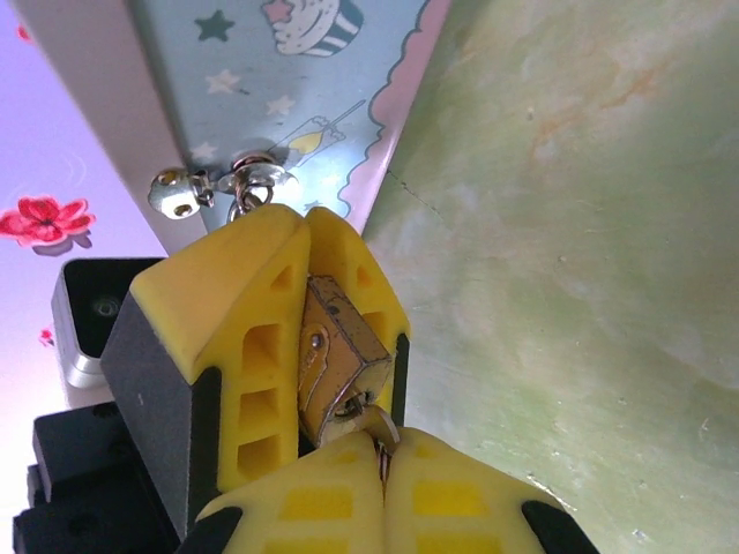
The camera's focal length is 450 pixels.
closest between the point at [404, 19] and the point at [454, 67]:
the point at [404, 19]
closest between the point at [84, 289] and the point at [238, 270]:
the point at [238, 270]
est. distance the point at [84, 289] to the point at [710, 343]:
177 mm
camera depth of the point at [651, 483]:
97 mm
real distance the point at [238, 270] to the point at [404, 19]:
62 mm
depth of the point at [710, 343]:
80 mm
